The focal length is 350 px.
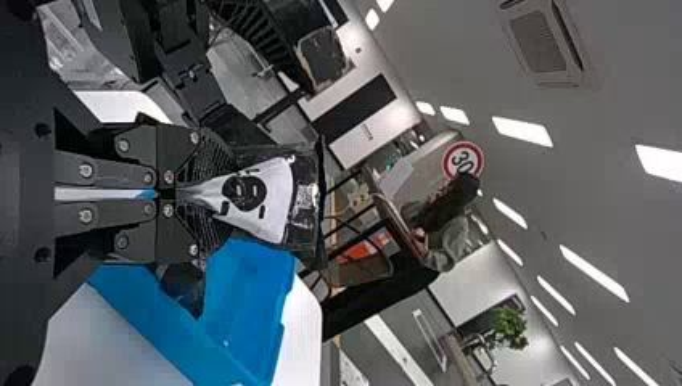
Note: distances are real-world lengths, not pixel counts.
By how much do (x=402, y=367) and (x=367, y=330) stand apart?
2.183 feet

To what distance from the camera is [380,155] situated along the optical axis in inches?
292.58

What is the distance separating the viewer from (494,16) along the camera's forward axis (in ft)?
10.875

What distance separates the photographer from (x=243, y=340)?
0.457m

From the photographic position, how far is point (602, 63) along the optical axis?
2466 millimetres

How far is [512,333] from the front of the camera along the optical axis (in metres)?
7.593

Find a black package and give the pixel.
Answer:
(308,213)

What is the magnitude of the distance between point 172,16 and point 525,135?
4.604m

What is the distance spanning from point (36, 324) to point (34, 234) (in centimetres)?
2.5

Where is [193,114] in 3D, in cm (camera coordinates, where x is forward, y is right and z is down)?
(23.8, -10.5, -5.2)

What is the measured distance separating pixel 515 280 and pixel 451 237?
6.951 metres

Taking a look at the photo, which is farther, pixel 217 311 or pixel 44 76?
pixel 217 311

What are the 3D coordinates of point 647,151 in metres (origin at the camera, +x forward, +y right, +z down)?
(2.517, 2.187, -0.287)

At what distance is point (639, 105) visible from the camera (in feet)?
7.869

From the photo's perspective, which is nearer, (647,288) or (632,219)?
(632,219)

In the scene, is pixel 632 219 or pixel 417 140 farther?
pixel 417 140

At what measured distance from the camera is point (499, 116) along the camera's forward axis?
179.74 inches

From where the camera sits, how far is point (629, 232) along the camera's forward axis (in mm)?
3459
